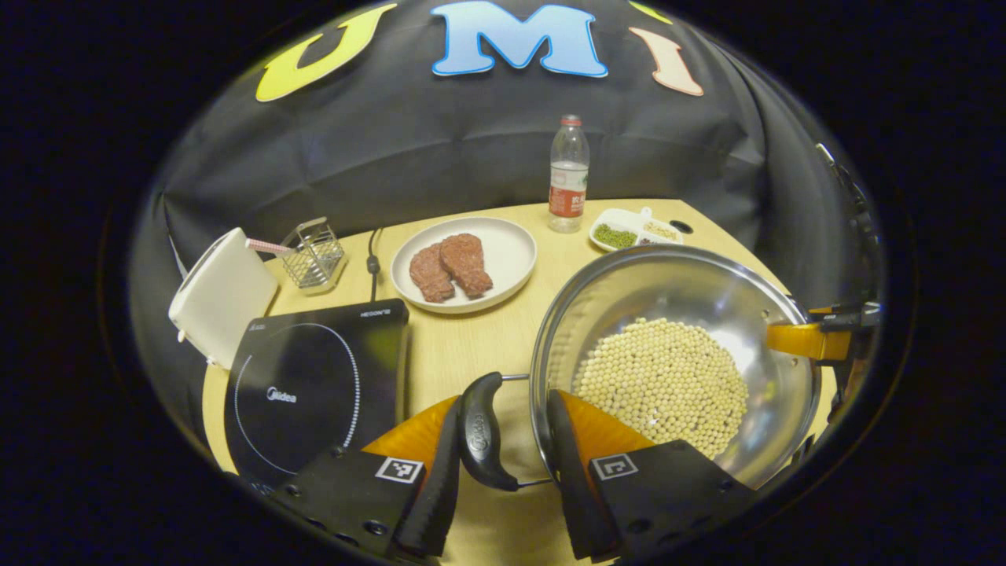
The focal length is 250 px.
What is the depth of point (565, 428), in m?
0.097
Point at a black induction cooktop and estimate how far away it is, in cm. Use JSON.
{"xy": [319, 360], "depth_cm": 19.5}
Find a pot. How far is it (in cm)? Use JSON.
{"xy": [679, 284], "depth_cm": 21.7}
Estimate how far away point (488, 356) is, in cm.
25.8
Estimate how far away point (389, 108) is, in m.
0.309
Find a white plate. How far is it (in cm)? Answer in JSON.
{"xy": [508, 244], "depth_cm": 39.2}
